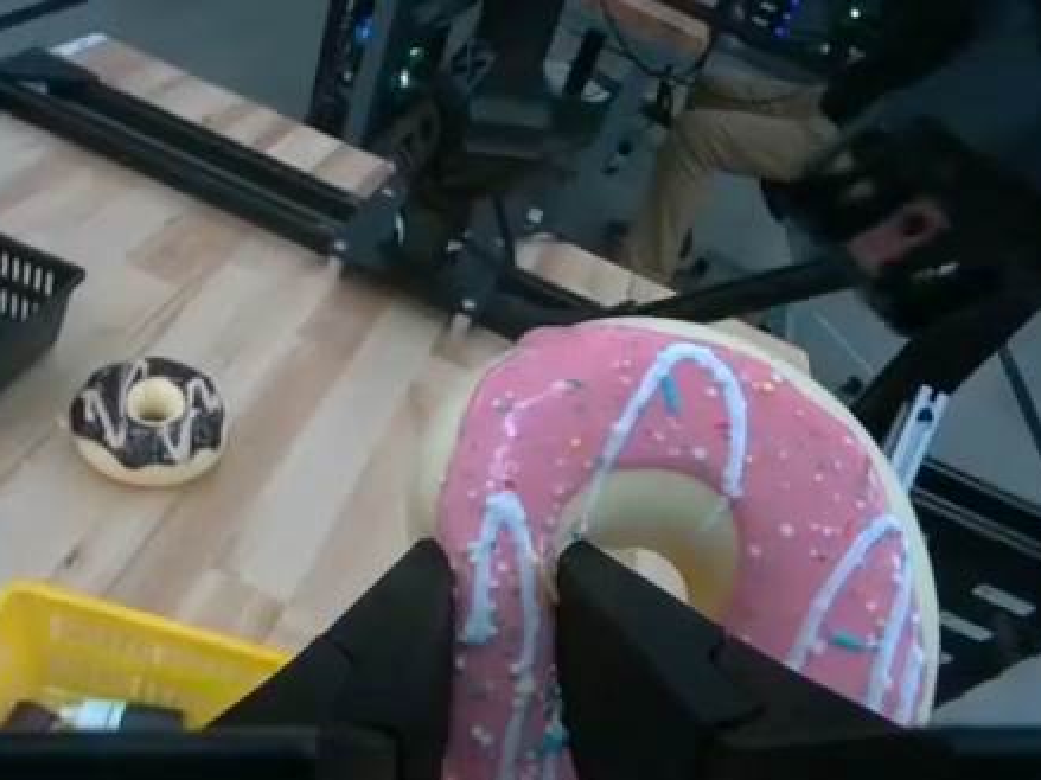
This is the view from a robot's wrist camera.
Robot gripper fingers open to 4 inches: is the donut at (148, 406) narrow enough to fit between them? True or false?
Answer:
true
Please say which way the donut at (148, 406) must be moved horizontally for it to be centred in this photo.
Answer:
right
